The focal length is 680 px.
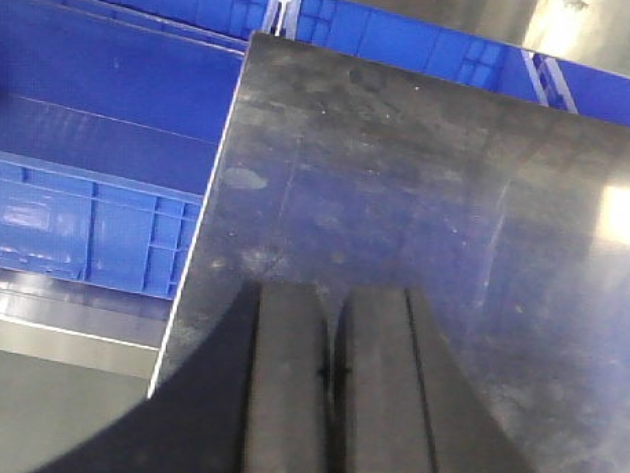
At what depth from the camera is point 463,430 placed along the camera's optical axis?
0.08 m

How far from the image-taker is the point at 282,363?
9.5cm

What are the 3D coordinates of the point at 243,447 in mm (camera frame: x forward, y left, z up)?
(79, 8, -24)

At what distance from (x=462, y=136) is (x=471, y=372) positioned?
19.8 centimetres

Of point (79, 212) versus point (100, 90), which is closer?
point (79, 212)

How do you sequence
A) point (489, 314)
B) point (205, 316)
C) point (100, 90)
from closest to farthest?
point (205, 316) < point (489, 314) < point (100, 90)

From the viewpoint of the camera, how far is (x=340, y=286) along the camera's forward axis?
344mm

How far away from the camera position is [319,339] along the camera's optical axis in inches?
3.98

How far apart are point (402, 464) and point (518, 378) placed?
0.27 metres

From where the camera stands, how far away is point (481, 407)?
89 millimetres

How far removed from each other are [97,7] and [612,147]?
72.0 cm

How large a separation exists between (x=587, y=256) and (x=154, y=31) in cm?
69.1

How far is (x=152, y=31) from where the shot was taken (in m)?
0.91

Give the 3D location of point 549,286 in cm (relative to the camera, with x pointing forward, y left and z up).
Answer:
(38.6, -13.0, -2.8)

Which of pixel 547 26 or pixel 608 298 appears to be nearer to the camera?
pixel 608 298

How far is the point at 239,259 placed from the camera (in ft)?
1.11

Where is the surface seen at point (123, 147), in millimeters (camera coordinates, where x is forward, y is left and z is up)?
(972, 275, 127)

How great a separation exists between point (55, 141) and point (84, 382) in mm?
444

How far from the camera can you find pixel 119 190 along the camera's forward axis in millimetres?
682

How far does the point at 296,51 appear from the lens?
49.3cm

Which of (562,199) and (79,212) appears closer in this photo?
(562,199)

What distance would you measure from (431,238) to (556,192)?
117 mm

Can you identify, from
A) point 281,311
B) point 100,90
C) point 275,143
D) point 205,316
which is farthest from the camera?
point 100,90
